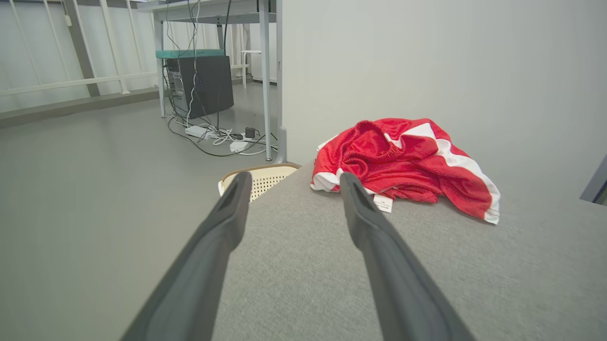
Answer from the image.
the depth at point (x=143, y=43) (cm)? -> Roughly 188.6 cm.
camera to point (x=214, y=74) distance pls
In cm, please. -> Around 176.8 cm.
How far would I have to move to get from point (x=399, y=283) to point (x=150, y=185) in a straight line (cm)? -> approx 142.7 cm
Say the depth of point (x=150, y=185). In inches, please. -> I'd estimate 47.7 in.
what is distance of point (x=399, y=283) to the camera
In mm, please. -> It's roughly 58 mm from the lens.
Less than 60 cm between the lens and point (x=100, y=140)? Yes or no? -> no
